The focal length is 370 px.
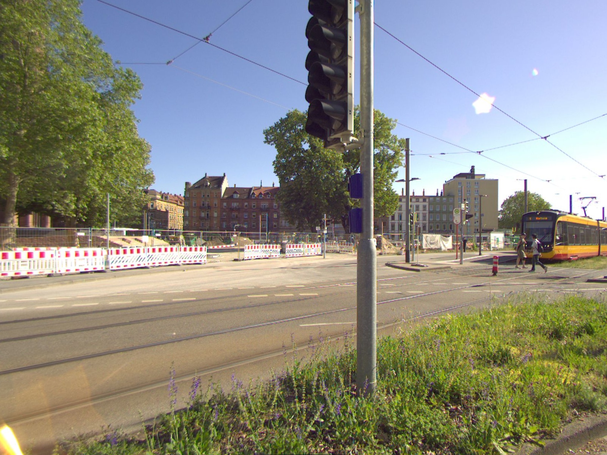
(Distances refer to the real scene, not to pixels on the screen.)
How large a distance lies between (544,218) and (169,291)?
24.5 metres

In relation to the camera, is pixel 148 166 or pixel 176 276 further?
pixel 148 166

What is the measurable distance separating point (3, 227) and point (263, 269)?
2180 centimetres

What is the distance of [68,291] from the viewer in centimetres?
1038

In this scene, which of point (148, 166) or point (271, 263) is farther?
point (148, 166)

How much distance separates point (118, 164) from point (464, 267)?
27313 mm

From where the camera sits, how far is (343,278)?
1314 cm

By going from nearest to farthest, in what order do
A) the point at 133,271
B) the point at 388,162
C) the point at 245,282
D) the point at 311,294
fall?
the point at 311,294 < the point at 245,282 < the point at 133,271 < the point at 388,162

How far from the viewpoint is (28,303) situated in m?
8.35

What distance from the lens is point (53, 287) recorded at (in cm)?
1137

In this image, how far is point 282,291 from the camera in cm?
987

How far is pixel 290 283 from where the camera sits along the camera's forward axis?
11.7 metres

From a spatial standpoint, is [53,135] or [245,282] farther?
[53,135]

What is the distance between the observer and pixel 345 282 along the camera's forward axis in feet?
39.2

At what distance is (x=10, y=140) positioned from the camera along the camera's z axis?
77.0 feet

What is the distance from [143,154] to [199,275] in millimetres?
29624

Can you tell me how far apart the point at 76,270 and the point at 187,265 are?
4.92m

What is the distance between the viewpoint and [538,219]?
2478 cm

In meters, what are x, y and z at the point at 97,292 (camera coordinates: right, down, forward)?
(-5.51, 1.66, 10.11)

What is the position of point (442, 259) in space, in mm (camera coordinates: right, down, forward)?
(8581, 1906, 22733)

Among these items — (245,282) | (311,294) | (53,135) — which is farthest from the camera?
(53,135)

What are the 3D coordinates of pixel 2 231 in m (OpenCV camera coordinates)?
(-21.43, 0.30, 27.15)

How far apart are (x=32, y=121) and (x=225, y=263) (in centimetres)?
1610
